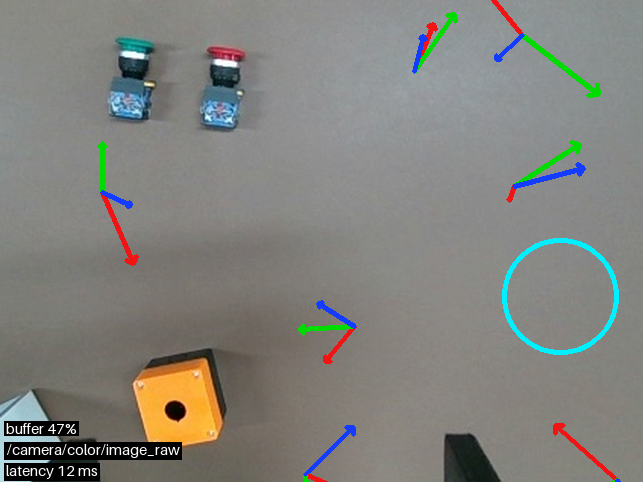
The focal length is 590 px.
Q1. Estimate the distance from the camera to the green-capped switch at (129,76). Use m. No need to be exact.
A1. 0.58 m

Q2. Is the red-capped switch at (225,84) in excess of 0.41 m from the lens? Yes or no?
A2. Yes

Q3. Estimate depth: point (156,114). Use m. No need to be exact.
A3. 0.61 m

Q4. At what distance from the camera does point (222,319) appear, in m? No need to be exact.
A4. 0.64 m

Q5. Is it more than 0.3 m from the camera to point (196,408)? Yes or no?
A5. Yes

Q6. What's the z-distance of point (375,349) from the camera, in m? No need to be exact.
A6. 0.65 m

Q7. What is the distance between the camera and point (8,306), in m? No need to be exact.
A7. 0.64 m

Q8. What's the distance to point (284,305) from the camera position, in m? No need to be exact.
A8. 0.64 m

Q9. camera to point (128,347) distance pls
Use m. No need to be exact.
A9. 0.65 m

